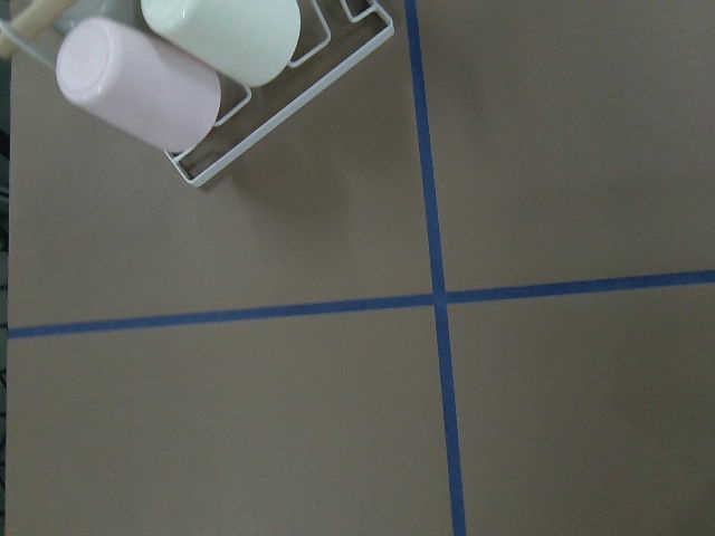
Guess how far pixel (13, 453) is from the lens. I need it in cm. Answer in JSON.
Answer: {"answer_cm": 47}
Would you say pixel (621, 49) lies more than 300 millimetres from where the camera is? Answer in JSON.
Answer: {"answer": true}
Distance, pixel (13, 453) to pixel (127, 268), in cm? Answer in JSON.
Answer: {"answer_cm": 20}
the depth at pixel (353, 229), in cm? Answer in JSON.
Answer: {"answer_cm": 44}
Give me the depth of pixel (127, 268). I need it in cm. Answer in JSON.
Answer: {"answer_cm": 47}
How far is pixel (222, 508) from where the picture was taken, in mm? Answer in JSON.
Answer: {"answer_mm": 433}
